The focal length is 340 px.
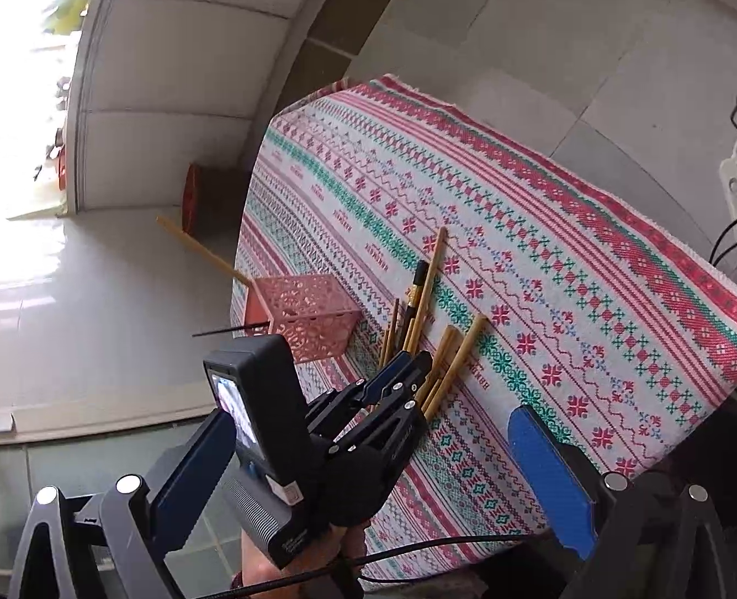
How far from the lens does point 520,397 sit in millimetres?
215

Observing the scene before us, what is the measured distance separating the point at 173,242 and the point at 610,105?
4.061 feet

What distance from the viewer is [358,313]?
35.3cm

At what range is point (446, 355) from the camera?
270 millimetres

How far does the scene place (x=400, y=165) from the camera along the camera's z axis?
294 mm

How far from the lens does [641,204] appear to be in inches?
12.35

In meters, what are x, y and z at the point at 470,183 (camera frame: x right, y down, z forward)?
(0.076, -0.087, 0.237)

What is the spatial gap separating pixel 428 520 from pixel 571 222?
0.991 ft

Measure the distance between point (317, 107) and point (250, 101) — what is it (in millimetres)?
804

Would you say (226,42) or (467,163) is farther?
(226,42)

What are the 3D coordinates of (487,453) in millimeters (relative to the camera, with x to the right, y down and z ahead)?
(94, 121, 238)

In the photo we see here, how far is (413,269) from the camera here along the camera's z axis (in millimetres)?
292

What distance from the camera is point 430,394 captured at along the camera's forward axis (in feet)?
0.916

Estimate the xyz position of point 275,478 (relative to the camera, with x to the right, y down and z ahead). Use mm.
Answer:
(-47, 89, 149)

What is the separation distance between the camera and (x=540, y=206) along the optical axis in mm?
197

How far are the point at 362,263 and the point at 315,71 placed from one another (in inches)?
34.31

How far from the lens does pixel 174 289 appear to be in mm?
915

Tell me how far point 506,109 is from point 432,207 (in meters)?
0.336

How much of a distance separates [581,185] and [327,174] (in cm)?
28.6

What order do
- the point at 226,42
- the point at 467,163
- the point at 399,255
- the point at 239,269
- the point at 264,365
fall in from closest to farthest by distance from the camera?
1. the point at 264,365
2. the point at 467,163
3. the point at 399,255
4. the point at 239,269
5. the point at 226,42

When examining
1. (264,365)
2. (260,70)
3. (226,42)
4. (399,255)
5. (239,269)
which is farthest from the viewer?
(260,70)

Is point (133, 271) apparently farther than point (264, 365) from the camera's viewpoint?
Yes

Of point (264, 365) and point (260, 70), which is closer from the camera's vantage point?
point (264, 365)
